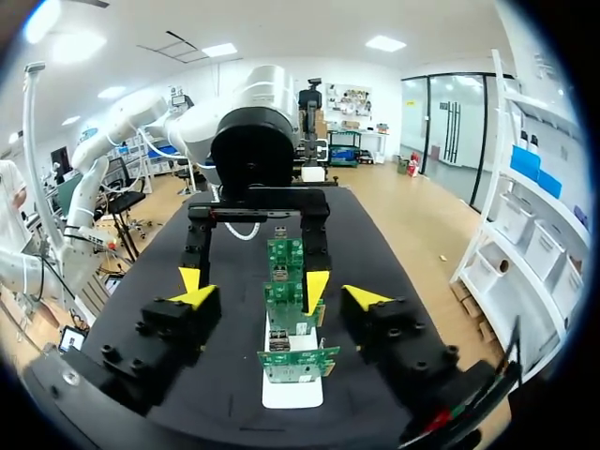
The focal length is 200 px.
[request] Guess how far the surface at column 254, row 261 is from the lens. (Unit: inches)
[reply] Around 17.3 inches
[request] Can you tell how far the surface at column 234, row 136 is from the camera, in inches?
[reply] Around 5.2 inches
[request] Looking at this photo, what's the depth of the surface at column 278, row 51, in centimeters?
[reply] Around 292.9 centimeters
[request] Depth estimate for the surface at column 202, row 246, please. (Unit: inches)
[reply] Around 6.4 inches
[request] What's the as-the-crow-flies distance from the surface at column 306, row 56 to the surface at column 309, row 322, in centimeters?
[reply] Around 443.0 centimeters
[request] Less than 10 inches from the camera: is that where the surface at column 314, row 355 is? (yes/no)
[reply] Yes
